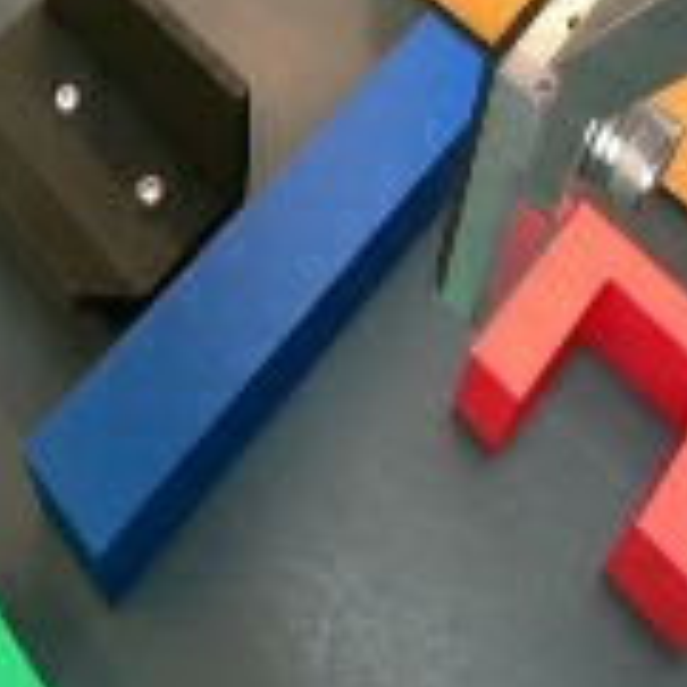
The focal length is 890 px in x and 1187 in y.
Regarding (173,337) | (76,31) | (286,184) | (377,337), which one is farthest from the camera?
(76,31)

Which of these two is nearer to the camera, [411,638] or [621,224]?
[411,638]

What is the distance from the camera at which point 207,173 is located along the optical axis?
34.6 cm

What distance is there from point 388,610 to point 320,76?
0.571 ft

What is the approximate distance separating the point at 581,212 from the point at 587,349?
0.039 m

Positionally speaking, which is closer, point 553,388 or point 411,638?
point 411,638

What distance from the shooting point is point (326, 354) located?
329mm

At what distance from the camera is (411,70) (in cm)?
33.7

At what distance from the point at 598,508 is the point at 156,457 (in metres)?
0.153

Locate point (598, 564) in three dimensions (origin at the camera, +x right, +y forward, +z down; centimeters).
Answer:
(8.3, 31.1, 5.4)

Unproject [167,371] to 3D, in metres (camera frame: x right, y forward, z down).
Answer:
(-0.056, 0.277, 0.007)

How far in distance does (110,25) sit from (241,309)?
4.60 inches

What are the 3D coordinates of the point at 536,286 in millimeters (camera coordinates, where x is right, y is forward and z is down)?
(65, 313, -15)

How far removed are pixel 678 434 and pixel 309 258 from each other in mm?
141

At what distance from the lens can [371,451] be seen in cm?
31.7

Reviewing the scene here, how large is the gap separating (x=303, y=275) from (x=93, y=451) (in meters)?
0.082

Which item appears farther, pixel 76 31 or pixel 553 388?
pixel 76 31

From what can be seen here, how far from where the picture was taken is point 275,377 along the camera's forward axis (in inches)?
11.76

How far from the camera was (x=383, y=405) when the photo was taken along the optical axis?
324 millimetres

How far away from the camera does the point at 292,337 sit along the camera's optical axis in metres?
0.294

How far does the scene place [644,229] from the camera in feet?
1.198

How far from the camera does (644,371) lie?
0.331 metres

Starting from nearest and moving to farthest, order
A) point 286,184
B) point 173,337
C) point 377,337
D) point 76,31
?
point 173,337, point 286,184, point 377,337, point 76,31
